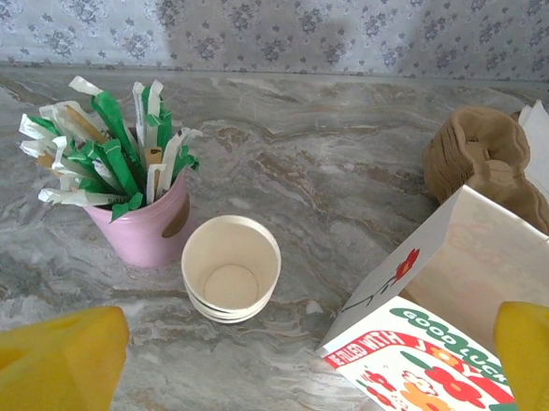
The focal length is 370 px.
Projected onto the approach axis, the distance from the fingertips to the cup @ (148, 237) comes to 26.1 centimetres.
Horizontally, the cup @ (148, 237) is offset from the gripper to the left.
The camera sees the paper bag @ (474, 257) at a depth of 32.8 centimetres.
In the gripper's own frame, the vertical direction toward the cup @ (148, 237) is down.
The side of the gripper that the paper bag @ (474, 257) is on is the right.
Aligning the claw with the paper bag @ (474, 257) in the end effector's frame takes 15.0 centimetres right and 12.7 centimetres down.
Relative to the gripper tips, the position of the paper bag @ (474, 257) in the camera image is higher.
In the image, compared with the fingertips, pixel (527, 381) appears lower.
